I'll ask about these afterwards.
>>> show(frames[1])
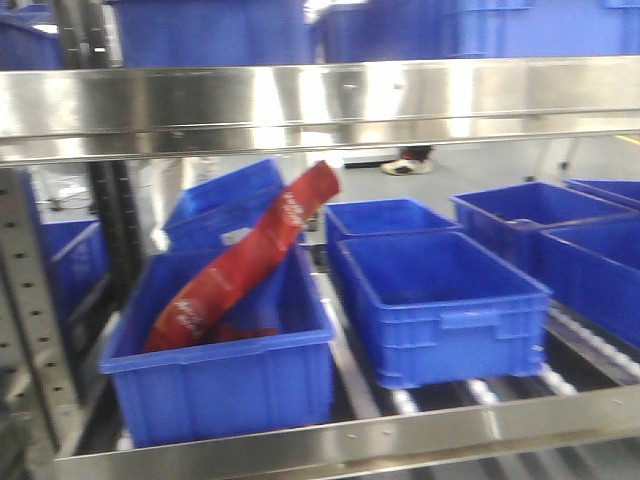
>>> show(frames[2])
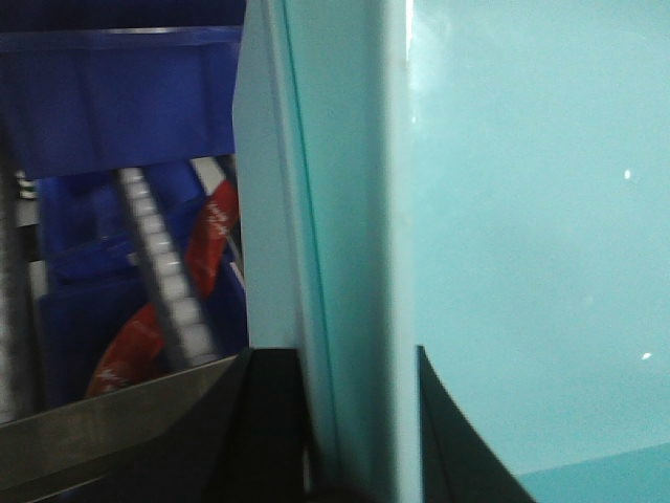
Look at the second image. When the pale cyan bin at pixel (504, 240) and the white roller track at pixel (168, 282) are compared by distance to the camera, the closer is the pale cyan bin.
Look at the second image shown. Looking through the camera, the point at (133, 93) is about 59.8 cm away.
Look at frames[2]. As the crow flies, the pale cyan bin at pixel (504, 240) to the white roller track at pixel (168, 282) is 40.4 cm.
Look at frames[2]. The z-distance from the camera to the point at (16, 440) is 36.6 cm.
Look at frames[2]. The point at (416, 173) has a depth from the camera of 17.4 cm.
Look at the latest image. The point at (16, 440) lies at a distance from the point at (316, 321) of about 36.9 cm.
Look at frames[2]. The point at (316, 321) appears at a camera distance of 9.6 cm.
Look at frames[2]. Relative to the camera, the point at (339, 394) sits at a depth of 9.1 cm.
